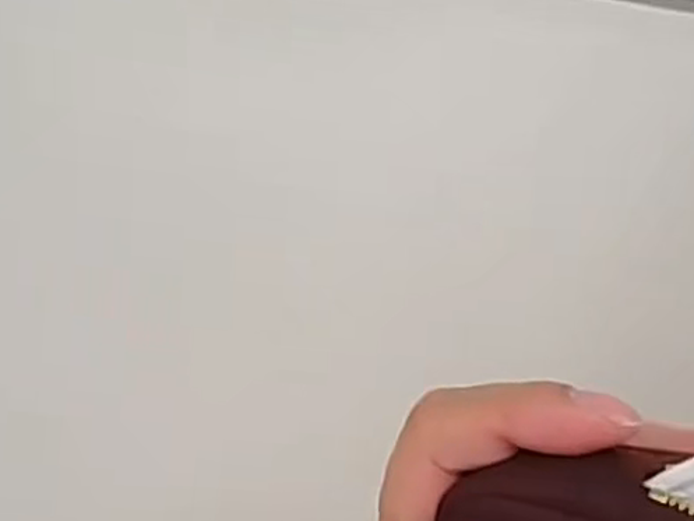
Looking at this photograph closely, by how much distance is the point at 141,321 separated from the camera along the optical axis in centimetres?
52.5

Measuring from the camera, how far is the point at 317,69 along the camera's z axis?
36.8cm

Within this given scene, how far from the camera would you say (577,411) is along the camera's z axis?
17.2 centimetres

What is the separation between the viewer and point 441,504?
0.183 metres

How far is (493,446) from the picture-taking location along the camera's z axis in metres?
0.177

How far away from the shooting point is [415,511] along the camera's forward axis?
0.186 meters
